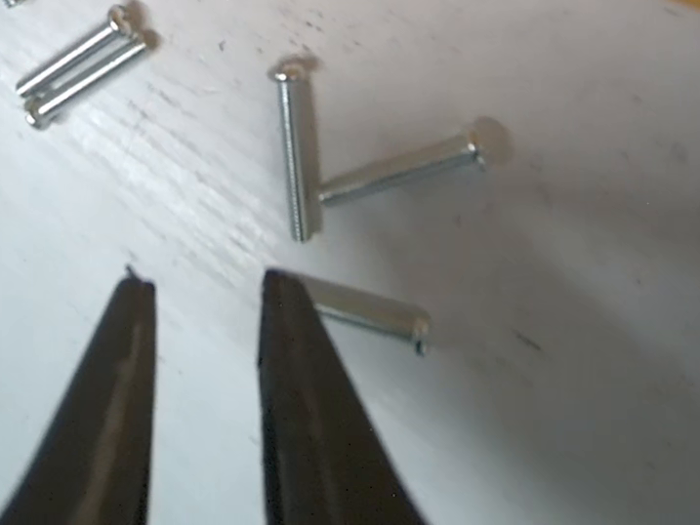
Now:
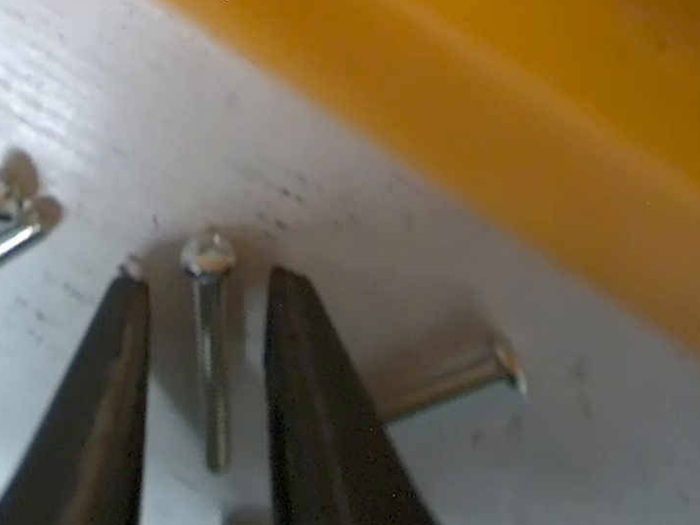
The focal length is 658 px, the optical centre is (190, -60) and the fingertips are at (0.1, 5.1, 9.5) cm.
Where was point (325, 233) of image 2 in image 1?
[337, 54]
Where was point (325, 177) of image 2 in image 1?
[337, 12]
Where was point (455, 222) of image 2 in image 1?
[432, 44]
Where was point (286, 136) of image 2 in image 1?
out of view
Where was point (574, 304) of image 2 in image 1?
[526, 106]
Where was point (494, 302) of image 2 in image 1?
[464, 104]
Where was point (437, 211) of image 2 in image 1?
[419, 36]
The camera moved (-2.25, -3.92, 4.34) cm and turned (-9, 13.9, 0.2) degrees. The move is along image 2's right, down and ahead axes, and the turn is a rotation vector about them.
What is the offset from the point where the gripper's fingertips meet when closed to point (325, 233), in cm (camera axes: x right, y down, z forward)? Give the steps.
In image 1: (337, 54)
Lens distortion: small
Corrected for the turn = (337, 54) rotated by (9, -13.9, -0.2) degrees = (174, -53)
Disparity in y = -53 - 233 = -286 px
Pixels from centre = -53 - (-60) = 7 px
Depth = (focal length * move down - pixels from centre * move ahead) / disparity = (658 * (-3.92) - 7 * 4.34) / (-286) = (-2579.36 - 30.38) / (-286) = -2609.74 / (-286) = 9.1 cm
Right of the camera ~ 1.9 cm
Down from the camera ~ 3.8 cm
Offset = (right, down, depth) - fingertips = (1.9, 3.8, 9.1) - (0.1, 5.1, 9.5) = (1.8, -1.3, -0.4) cm
Between the fingers? maybe
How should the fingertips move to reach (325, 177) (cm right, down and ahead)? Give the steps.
In image 1: (337, 12)
Lens distortion: small
Corrected for the turn = (337, 12) rotated by (9, -13.9, -0.2) degrees = (174, -93)
Disparity in y = -93 - 177 = -270 px
Pixels from centre = -93 - (-60) = -33 px
Depth = (focal length * move down - pixels from centre * move ahead) / disparity = (658 * (-3.92) - (-33) * 4.34) / (-270) = (-2579.36 - (-143.22)) / (-270) = -2436.14 / (-270) = 9.0 cm
Right of the camera ~ 1.9 cm
Down from the camera ~ 3.0 cm
Offset = (right, down, depth) - fingertips = (1.9, 3.0, 9.0) - (0.1, 5.1, 9.5) = (1.8, -2.1, -0.5) cm
Between the fingers? no
